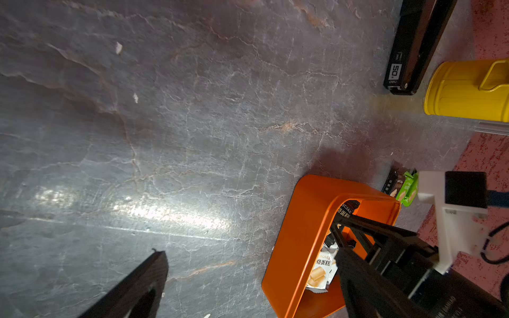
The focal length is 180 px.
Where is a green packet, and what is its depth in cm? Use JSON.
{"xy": [407, 193], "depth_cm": 41.2}
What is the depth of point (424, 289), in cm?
17.0
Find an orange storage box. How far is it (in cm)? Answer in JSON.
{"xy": [320, 193], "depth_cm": 20.8}
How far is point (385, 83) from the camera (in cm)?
25.9
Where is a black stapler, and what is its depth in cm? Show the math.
Position in the image: (425, 16)
Edges: (395, 34), (434, 51)
Size in pixels = sqrt((434 - 395)^2 + (51 - 34)^2) = 43 px
Real size ≈ 5.4 cm
Depth = focal length * real size / size in pixels = 180 * 5.4 / 43 = 22.6 cm
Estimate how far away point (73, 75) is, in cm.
10.7
